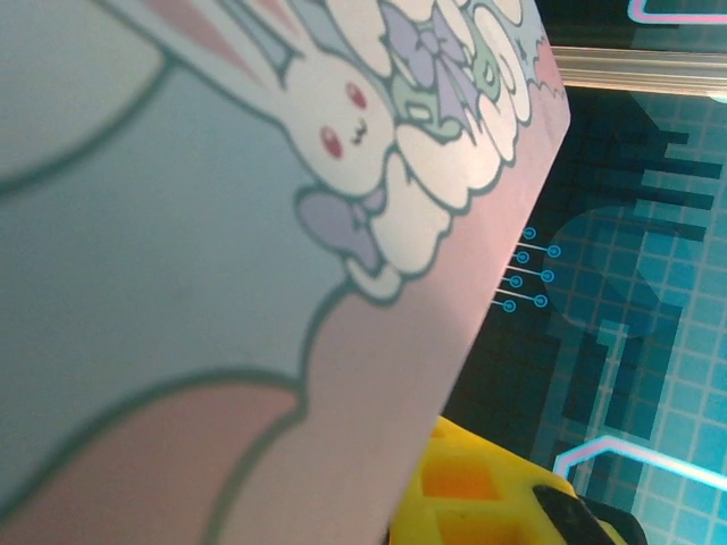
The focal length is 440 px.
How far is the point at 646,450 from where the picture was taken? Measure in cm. around 55.4 cm
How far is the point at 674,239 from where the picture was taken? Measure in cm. around 58.5 cm
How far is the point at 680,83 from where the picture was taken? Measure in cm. around 59.7 cm
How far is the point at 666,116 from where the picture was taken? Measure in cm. around 61.2 cm
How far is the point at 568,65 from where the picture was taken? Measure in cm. around 64.8 cm
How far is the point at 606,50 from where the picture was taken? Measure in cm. around 62.0 cm
